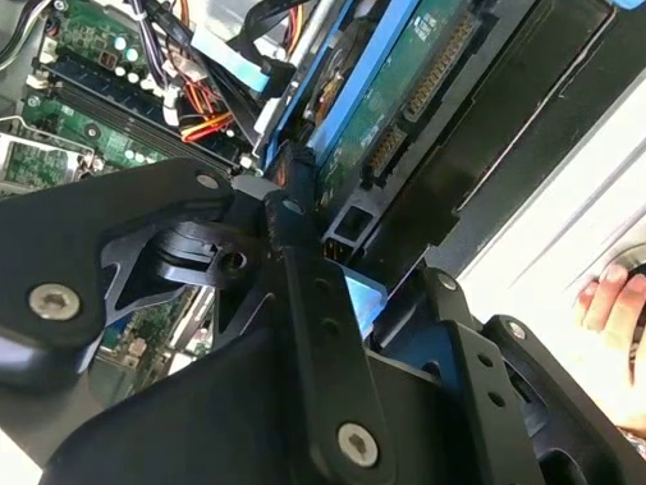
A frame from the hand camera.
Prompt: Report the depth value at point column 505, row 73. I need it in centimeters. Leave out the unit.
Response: 9.9

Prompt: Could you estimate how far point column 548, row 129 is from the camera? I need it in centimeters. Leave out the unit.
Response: 18.4

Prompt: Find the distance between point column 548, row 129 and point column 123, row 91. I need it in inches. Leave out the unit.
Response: 10.1

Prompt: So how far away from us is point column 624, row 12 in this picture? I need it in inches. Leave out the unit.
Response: 6.4

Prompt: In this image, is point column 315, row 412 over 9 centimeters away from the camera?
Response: no

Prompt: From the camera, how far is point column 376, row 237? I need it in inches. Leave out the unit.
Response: 4.8

